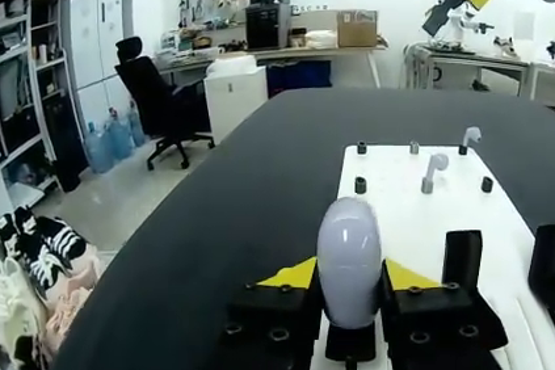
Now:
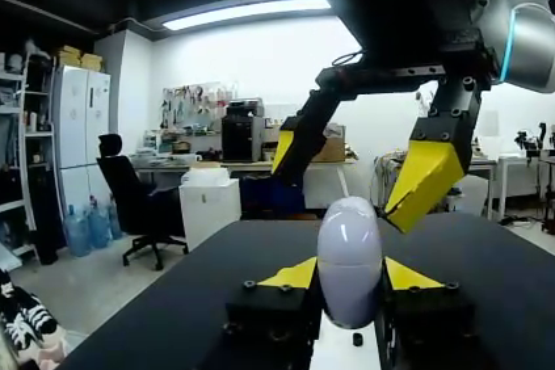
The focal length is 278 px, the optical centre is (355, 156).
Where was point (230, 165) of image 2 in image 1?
[256, 54]
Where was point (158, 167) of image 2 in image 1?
[178, 65]
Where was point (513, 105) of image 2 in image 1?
[550, 14]
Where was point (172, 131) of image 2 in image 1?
[191, 29]
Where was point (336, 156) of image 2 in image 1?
[367, 41]
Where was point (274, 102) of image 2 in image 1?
out of view
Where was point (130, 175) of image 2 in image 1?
[152, 74]
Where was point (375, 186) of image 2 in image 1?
[405, 76]
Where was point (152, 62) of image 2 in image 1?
out of view
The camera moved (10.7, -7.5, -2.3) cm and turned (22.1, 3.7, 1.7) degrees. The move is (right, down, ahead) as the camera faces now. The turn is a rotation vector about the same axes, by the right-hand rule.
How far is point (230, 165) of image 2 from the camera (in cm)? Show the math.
In image 1: (256, 54)
Lens distortion: too large to triangulate
Estimated depth ≈ 253.4 cm
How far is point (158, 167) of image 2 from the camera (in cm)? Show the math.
In image 1: (178, 65)
Lens distortion: too large to triangulate
Estimated depth ≈ 243.1 cm
